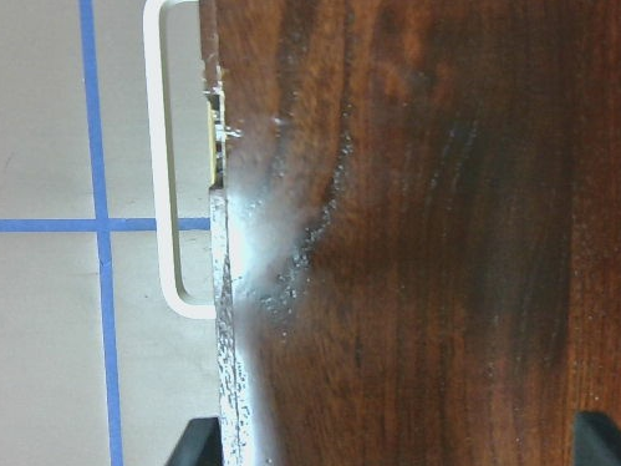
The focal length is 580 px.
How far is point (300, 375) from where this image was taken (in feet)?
0.824

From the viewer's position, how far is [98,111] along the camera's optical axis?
452 mm

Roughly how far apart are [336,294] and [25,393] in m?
0.359

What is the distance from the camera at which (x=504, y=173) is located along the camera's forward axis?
23.2cm

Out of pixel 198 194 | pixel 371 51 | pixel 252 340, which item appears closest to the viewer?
pixel 371 51

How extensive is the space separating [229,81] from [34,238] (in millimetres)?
305

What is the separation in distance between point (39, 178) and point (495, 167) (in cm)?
36.8

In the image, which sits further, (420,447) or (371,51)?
(420,447)

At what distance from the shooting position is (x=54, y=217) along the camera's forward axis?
0.466 meters

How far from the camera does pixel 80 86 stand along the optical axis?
45.0cm

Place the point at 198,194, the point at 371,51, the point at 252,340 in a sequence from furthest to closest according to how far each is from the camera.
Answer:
the point at 198,194, the point at 252,340, the point at 371,51

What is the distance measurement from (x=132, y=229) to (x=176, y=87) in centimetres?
11.6

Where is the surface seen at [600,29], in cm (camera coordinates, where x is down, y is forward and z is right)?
(-8.1, 22.2, 11.6)

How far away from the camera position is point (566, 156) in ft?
0.753

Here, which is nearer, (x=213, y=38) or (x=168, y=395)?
(x=213, y=38)

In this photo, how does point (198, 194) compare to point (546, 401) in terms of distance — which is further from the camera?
point (198, 194)

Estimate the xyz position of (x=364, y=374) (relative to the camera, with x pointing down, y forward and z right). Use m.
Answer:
(0.061, 0.249, 0.023)

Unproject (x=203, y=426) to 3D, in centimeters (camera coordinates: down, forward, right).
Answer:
(4.6, 14.2, -2.6)

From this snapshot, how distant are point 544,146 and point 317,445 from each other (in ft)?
0.525

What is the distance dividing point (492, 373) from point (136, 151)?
1.058 ft

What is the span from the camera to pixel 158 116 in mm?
293

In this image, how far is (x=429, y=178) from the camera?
0.772 ft

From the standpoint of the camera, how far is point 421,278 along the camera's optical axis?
0.791 ft
